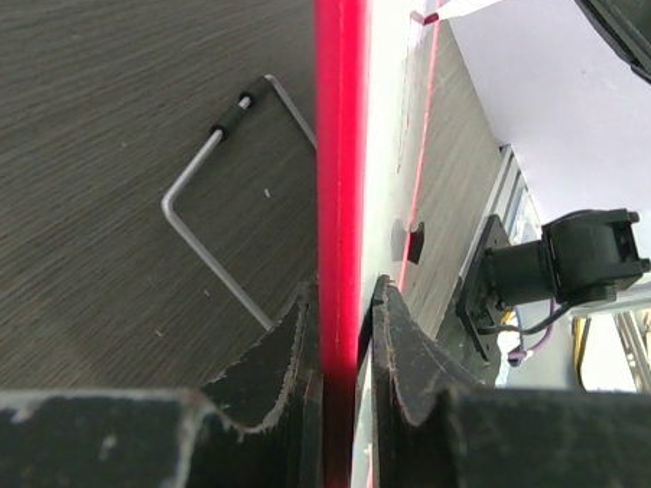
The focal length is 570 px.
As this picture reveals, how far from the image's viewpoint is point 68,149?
0.764ft

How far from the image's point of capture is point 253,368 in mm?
89

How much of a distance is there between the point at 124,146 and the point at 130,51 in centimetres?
5.1

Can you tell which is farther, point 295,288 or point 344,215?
point 295,288

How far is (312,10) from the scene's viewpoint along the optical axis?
42.9cm

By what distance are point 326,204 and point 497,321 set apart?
20.65 inches

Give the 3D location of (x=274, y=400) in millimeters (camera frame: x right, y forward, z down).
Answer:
(-7, 75, 20)

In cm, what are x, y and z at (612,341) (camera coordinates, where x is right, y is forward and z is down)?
(57.4, 110.3, 19.5)

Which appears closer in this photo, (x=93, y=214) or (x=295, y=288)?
(x=93, y=214)

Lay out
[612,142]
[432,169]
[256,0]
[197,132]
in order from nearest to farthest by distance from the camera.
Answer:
[197,132] < [256,0] < [432,169] < [612,142]

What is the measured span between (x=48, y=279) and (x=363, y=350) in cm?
15.5

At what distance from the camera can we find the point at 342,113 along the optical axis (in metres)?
0.068

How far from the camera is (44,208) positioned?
21.9cm

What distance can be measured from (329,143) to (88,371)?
183 millimetres

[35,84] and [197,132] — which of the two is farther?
[197,132]

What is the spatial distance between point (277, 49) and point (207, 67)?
0.077 metres

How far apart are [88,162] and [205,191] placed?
0.064 meters

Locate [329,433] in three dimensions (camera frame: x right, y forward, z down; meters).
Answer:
(0.001, 0.100, 0.033)

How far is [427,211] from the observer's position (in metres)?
0.523

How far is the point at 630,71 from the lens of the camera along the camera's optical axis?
703 mm

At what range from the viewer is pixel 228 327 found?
28.3 cm

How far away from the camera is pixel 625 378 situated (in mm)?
1123

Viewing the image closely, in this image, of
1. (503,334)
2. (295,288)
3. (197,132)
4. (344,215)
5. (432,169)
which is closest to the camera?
(344,215)
